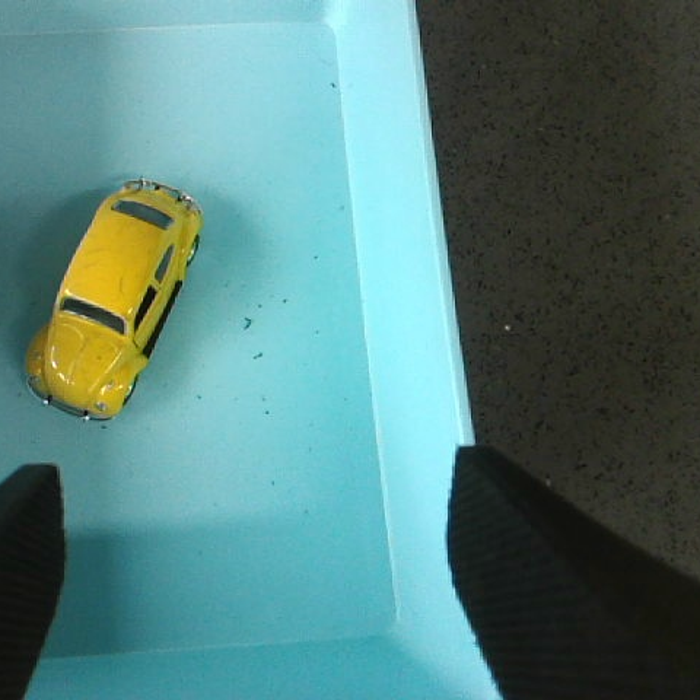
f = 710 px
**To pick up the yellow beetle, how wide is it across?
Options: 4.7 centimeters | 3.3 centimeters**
4.7 centimeters

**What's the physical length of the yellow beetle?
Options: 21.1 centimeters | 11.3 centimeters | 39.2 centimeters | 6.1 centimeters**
11.3 centimeters

